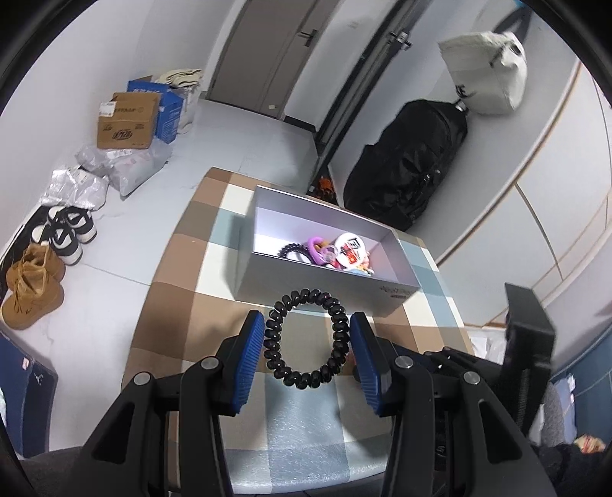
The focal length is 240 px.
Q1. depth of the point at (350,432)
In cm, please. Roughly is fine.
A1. 16

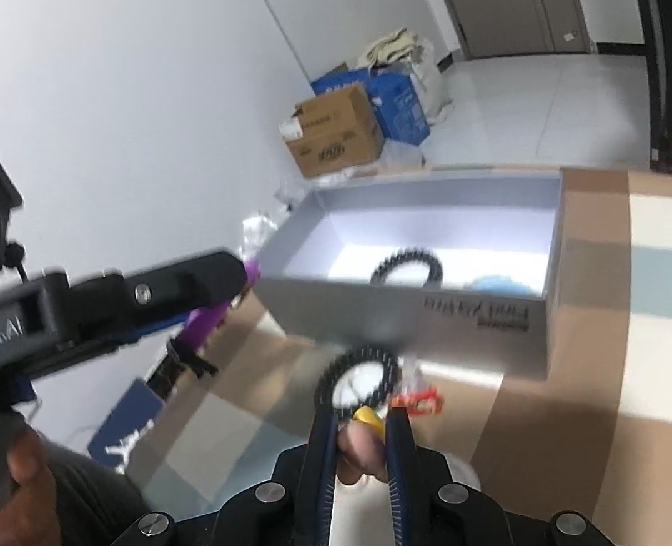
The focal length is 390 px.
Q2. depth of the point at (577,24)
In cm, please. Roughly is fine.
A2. 157

